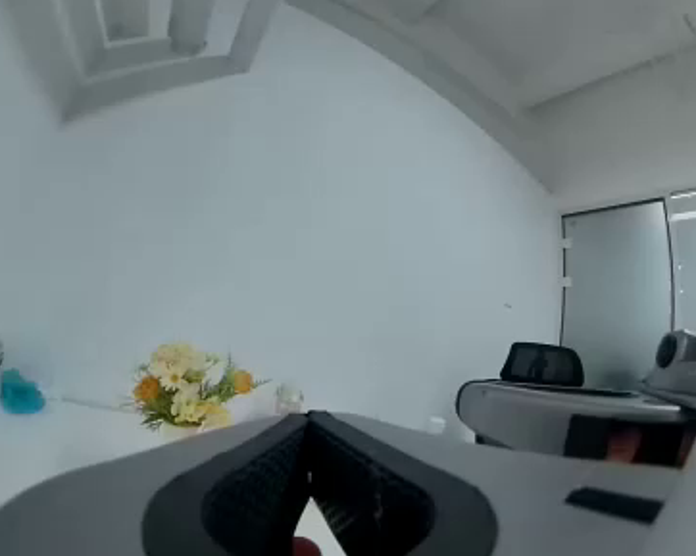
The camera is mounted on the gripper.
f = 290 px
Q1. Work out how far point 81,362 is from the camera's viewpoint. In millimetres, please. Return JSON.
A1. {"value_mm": 604}

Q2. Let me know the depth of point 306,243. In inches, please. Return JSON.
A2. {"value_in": 40.1}

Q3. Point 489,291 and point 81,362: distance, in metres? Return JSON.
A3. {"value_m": 1.889}

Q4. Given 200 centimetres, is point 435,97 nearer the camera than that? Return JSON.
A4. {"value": true}

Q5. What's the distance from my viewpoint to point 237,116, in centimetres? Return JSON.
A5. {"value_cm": 88.7}

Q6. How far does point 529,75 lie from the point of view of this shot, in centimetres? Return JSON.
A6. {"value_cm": 214.5}

